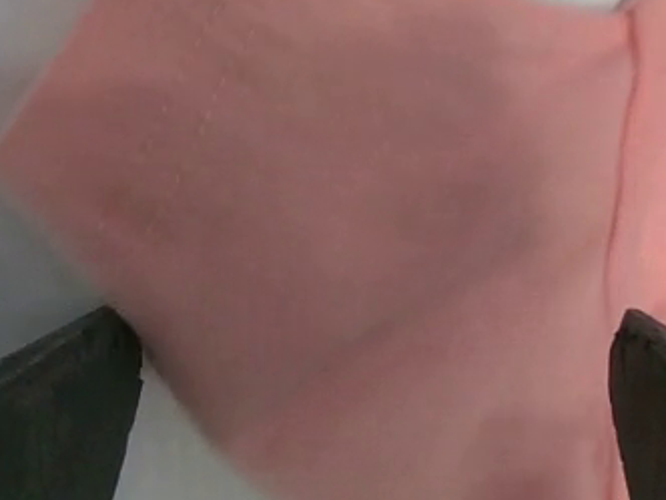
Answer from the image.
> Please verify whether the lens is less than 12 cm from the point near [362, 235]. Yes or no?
No
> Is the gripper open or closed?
The gripper is open, with its two fingers set well apart.
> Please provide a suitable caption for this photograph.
Pink fabric lies on a pale surface beneath a dark two-fingered gripper.
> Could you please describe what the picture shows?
The picture shows a close view of pink cloth with a seam or fold towards the right, lying on a pale grey surface, with a dark gripper finger at each lower side of the frame.
